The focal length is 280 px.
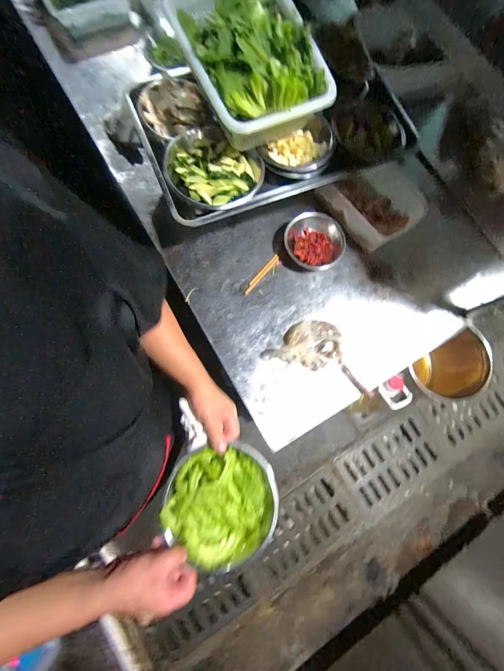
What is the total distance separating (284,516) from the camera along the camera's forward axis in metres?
1.387

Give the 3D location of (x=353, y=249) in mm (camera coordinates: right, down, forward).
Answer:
(253, -216, 693)

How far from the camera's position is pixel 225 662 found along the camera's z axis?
114.3 centimetres

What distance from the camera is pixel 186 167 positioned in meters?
0.569

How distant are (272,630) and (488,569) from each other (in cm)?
97.6

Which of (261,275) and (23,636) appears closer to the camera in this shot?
(23,636)

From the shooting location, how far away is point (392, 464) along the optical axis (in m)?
1.388

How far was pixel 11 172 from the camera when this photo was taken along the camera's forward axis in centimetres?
72.2

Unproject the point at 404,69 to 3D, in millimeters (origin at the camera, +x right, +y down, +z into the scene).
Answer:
(416, -726, 752)

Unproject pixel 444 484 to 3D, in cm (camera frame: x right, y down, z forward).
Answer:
(99.3, 77.0, 143.0)

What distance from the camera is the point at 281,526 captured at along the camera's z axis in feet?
4.488

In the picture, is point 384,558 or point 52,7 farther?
point 384,558

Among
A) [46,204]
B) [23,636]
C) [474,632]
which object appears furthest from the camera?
[474,632]

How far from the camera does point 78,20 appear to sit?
81.1cm

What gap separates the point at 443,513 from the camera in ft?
4.551

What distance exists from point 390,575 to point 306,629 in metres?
0.439

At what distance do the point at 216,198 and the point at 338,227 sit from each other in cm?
30.6

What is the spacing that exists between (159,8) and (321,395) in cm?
113.0

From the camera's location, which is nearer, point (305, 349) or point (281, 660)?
point (305, 349)

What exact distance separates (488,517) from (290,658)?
108.7 cm

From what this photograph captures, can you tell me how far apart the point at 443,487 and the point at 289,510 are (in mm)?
805

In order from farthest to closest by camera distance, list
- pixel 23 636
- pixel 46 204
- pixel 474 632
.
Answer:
pixel 474 632
pixel 46 204
pixel 23 636

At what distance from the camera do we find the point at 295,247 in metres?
0.683
